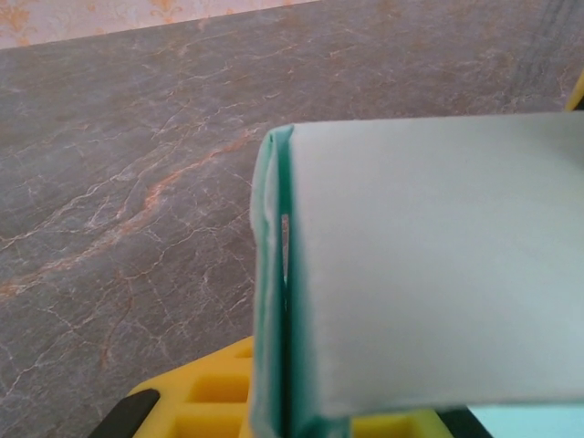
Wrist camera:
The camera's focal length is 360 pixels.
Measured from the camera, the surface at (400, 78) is 0.286 meters away.
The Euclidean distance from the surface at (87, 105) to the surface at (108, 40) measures 0.134 meters.
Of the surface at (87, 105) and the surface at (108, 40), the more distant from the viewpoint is the surface at (108, 40).
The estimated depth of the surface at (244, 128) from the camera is 0.236 meters.
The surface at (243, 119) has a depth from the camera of 0.244 meters.
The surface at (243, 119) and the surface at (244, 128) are 0.011 meters apart.
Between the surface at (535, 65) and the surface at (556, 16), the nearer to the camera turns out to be the surface at (535, 65).
